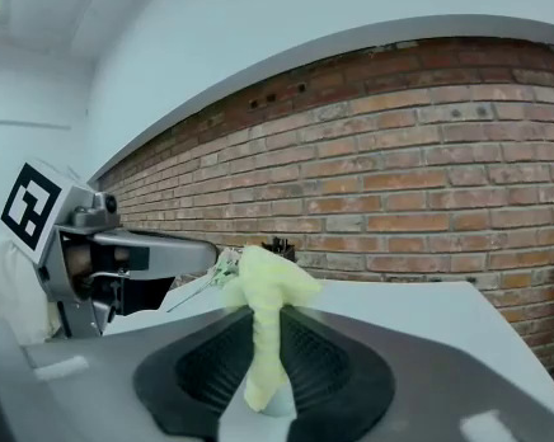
(1) How far is the red brick wall at (x=433, y=178) from me, looking through this camera, in cm?
Solution: 44.6
(2) Estimate the distance between the camera and pixel (x=132, y=150). Answer in cm.
Solution: 109.5
(3) I'd like to know how much farther pixel (x=268, y=194) is than pixel (x=351, y=154) from where the camera is. Answer in cm.
Solution: 15.0
(4) Work out how far pixel (x=247, y=306) is from the camera's viewpoint. Answer in cm.
Solution: 10.2
(5) From this vantage point, how far off is pixel (x=394, y=285), in cm?
Solution: 47.8
(6) Which of these is closer to the viewer: pixel (x=328, y=268) or pixel (x=361, y=151)?
Solution: pixel (x=361, y=151)
(7) Tell me the distance between pixel (x=328, y=268) and the red brick wall at (x=433, y=178). Answer in cm.
Solution: 41.6
